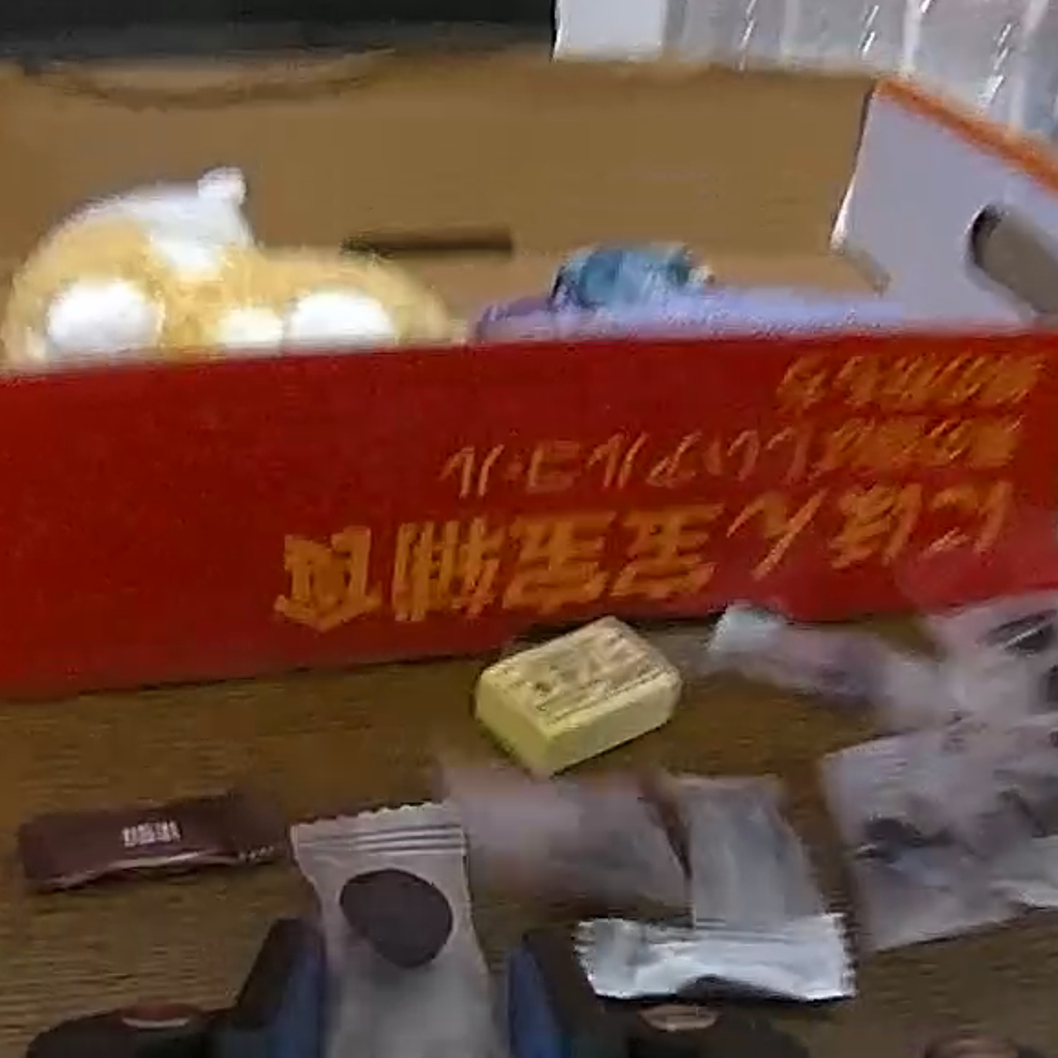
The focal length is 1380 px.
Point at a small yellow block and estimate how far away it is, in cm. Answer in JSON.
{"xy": [581, 693], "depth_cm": 24.6}
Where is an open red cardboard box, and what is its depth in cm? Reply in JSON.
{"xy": [526, 509], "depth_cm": 24.9}
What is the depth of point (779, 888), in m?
0.212
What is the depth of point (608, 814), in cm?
22.6
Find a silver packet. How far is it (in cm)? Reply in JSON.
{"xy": [719, 959], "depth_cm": 20.2}
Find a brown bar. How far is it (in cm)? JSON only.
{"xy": [149, 849], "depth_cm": 22.1}
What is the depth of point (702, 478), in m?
0.252
